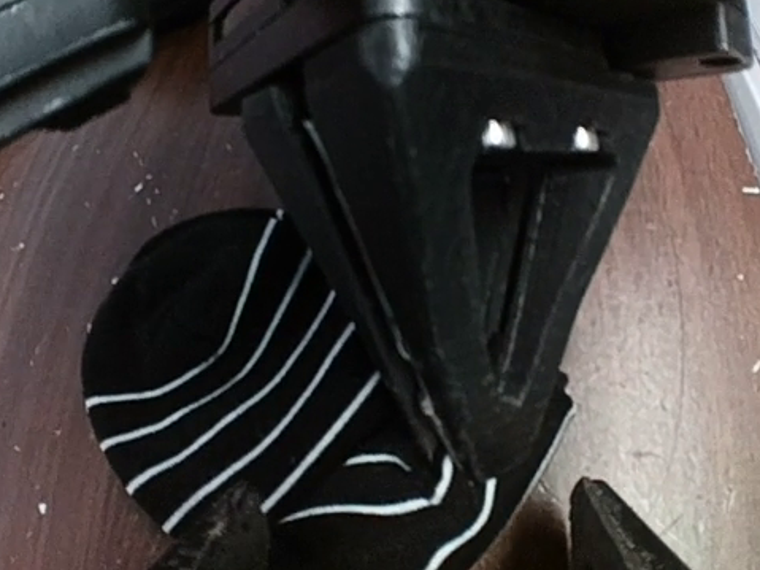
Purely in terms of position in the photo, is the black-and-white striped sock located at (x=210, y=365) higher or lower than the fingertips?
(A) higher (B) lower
(A) higher
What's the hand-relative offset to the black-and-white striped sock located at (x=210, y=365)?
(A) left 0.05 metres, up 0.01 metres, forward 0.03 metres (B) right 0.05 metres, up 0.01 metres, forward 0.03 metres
(A) left 0.05 metres, up 0.01 metres, forward 0.03 metres
